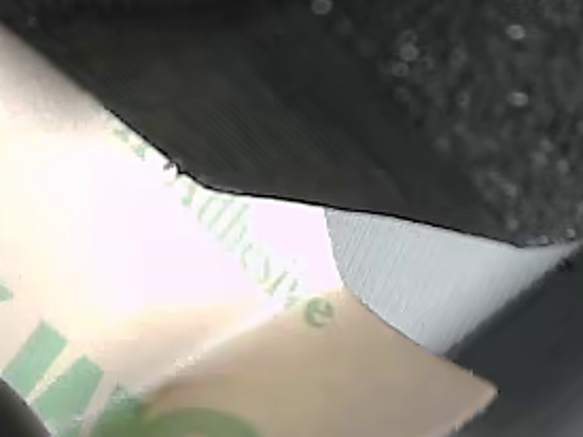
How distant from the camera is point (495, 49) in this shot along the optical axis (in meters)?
0.063

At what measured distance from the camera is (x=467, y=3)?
0.196 feet

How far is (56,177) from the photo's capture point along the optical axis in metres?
0.094

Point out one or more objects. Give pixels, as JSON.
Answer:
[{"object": "protective film", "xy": [49, 293]}]

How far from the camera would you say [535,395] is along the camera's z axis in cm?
12.8

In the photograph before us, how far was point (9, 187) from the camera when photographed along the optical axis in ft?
0.299

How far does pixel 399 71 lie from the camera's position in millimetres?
62

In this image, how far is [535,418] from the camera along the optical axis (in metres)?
0.126
